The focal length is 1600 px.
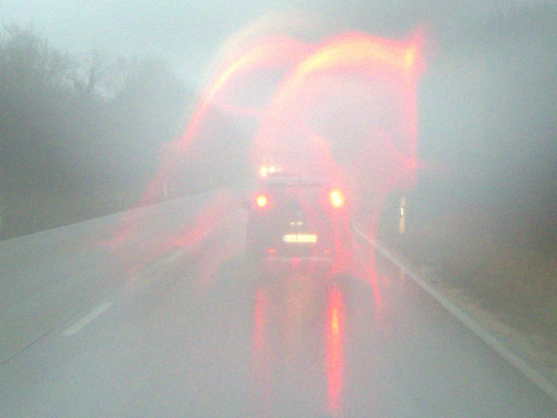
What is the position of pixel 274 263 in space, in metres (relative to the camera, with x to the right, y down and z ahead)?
(-0.06, 0.81, 24.06)

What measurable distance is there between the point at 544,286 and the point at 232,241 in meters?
5.25

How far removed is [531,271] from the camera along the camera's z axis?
22.5m

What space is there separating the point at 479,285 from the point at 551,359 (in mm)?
7450

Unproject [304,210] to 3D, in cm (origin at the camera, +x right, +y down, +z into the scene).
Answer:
(39, 2, 2409)

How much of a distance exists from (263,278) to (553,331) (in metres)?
9.25

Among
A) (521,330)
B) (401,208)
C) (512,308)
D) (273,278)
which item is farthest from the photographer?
(401,208)

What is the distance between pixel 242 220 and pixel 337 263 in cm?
157

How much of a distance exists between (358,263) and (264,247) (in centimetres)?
144

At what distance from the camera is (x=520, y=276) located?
895 inches

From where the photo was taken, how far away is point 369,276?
947 inches

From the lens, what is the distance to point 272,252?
24030 millimetres

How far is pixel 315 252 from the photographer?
2400 cm

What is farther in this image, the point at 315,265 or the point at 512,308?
the point at 315,265

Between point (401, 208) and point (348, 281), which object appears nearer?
point (348, 281)

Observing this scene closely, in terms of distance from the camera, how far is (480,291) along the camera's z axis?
20.4 meters

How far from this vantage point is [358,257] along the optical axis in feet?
78.5

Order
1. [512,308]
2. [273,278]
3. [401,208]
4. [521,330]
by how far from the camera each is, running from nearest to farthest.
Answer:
[521,330] → [512,308] → [273,278] → [401,208]

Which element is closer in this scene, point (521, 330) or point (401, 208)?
point (521, 330)

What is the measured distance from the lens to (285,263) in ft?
78.7

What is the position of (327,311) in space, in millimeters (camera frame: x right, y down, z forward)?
(730, 1514, 23921)

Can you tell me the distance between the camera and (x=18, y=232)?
3643cm

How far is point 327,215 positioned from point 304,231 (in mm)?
418
